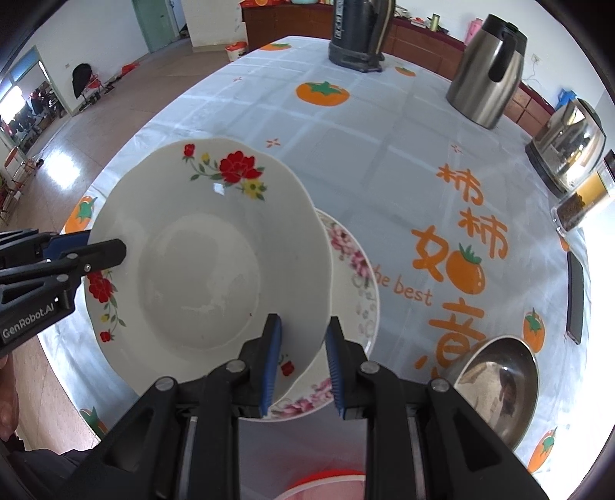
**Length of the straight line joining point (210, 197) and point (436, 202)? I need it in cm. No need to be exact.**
24 cm

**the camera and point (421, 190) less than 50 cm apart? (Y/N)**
Y

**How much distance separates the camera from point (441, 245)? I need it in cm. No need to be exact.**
22 cm

